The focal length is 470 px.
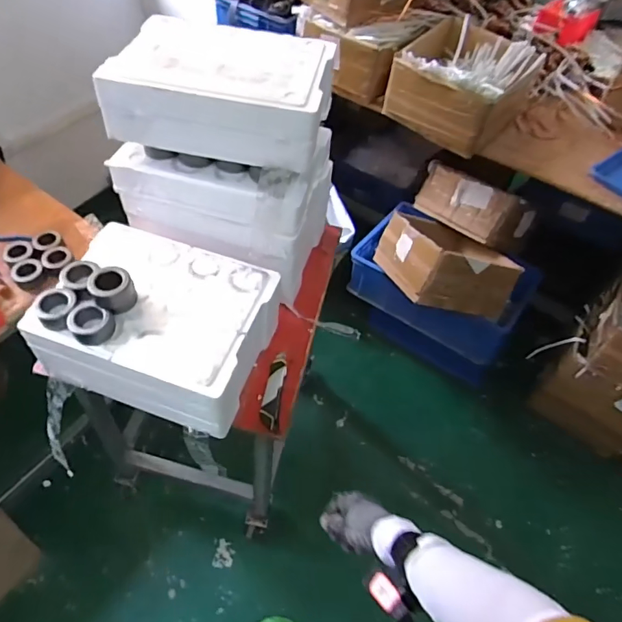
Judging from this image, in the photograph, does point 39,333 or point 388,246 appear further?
point 388,246

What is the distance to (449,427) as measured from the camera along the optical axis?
1.672m

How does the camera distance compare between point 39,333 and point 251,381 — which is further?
point 251,381

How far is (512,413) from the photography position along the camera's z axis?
170.9cm

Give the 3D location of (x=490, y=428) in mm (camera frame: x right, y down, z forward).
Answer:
(652, 426, 1758)

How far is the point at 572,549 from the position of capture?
1.485 m

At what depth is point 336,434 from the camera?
1.548 meters

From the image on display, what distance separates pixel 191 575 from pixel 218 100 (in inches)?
47.65

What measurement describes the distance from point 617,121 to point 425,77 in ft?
2.062

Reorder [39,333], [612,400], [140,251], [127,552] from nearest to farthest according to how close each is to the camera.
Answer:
[39,333] < [140,251] < [127,552] < [612,400]

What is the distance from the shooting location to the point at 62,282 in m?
0.795

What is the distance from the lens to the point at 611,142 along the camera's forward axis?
1.456m

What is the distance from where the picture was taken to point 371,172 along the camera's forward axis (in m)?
2.182

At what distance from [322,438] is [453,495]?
45.7cm

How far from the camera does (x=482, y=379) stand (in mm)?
1754

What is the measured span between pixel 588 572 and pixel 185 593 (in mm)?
1175

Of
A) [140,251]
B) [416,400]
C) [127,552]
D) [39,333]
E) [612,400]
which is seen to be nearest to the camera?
[39,333]

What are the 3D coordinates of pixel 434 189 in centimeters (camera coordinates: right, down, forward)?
(41.2, -41.2, 158.6)

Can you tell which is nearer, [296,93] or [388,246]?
[296,93]

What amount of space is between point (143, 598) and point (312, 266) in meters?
0.994

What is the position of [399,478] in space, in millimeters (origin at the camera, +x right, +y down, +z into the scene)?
(280, 534, 1536)

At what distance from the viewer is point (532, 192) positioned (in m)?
1.838

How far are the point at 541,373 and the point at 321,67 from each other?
1.352m
